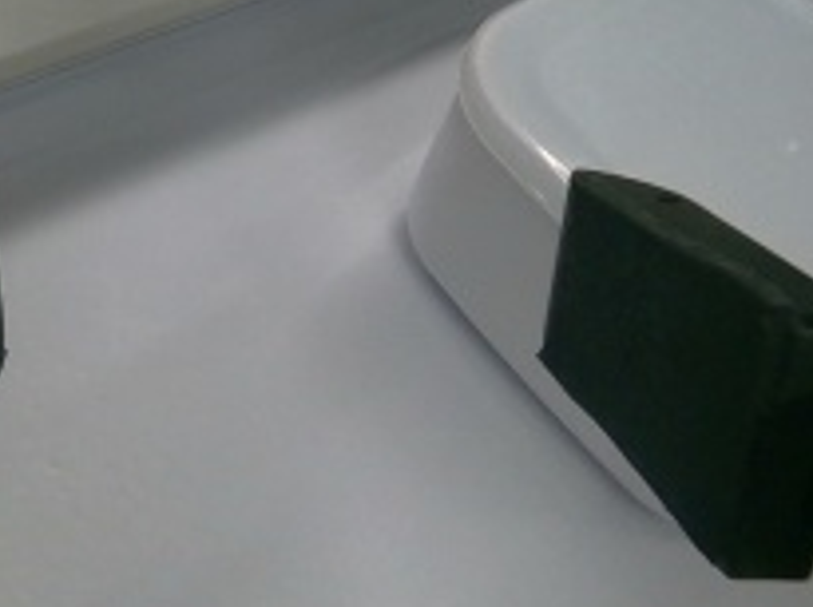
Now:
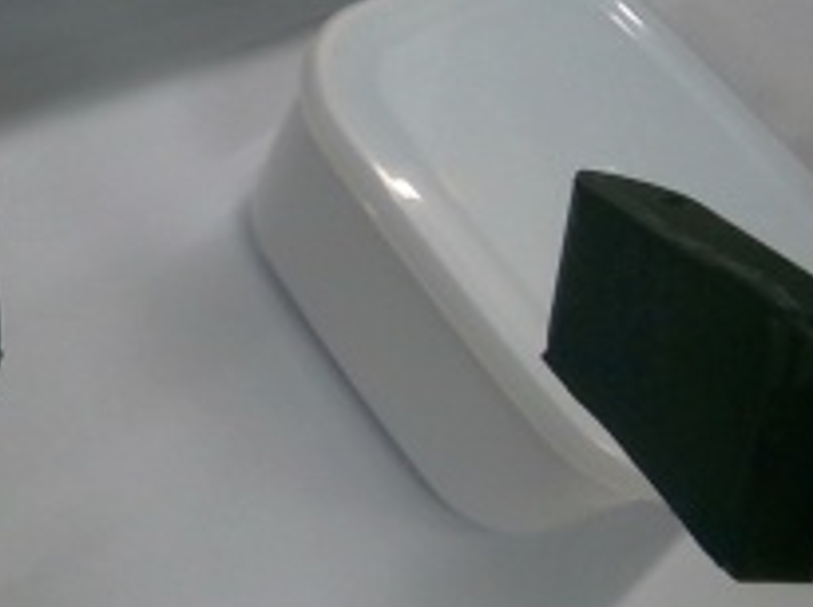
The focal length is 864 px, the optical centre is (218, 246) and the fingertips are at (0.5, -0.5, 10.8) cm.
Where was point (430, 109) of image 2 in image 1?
[597, 102]
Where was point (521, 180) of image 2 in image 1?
[701, 167]
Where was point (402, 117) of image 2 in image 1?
[569, 112]
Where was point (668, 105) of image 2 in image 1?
out of view
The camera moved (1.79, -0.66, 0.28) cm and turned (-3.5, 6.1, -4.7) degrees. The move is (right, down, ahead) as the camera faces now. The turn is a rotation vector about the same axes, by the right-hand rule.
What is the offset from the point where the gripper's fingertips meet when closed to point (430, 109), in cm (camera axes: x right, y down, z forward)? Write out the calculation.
In image 1: (597, 102)
Lens distortion: small
Without the rotation = (597, 102) rotated by (3.5, -6.1, 4.7) degrees = (507, 81)
Shift in x = 507 - 430 = 77 px
Pixels from centre = 507 - 218 = 289 px
Depth = (focal length * move right - pixels from centre * move ahead) / shift = (864 * 1.79 - 289 * 0.28) / 77 = (1546.56 - 80.92) / 77 = 1465.64 / 77 = 19.0 cm
Right of the camera = (x - centre x) * depth / focal length = (430 - 218) * 19.0 / 864 = 4.7 cm
Down from the camera = (y - centre y) * depth / focal length = (109 - 246) * 19.0 / 864 = -3.0 cm
From the fingertips = (right, down, depth) - fingertips = (4.7, -3.0, 19.0) - (0.5, -0.5, 10.8) = (4.2, -2.5, 8.2) cm
If I closed now, would that point be between the fingertips? no
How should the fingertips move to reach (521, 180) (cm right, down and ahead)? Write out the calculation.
In image 1: (701, 167)
Lens distortion: small
Without the rotation = (701, 167) rotated by (3.5, -6.1, 4.7) degrees = (596, 153)
Shift in x = 596 - 521 = 75 px
Pixels from centre = 596 - 218 = 378 px
Depth = (focal length * move right - pixels from centre * move ahead) / shift = (864 * 1.79 - 378 * 0.28) / 75 = (1546.56 - 105.84) / 75 = 1440.72 / 75 = 19.2 cm
Right of the camera = (x - centre x) * depth / focal length = (521 - 218) * 19.2 / 864 = 6.7 cm
Down from the camera = (y - centre y) * depth / focal length = (180 - 246) * 19.2 / 864 = -1.5 cm
From the fingertips = (right, down, depth) - fingertips = (6.7, -1.5, 19.2) - (0.5, -0.5, 10.8) = (6.2, -1.0, 8.4) cm
If I closed now, would that point be between the fingertips? no
